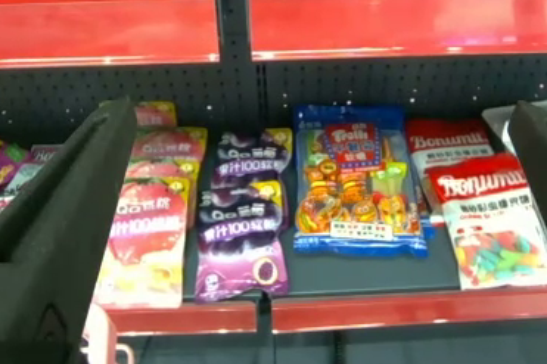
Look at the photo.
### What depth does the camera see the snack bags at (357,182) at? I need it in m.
0.631 m

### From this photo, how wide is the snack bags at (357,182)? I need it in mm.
160 mm

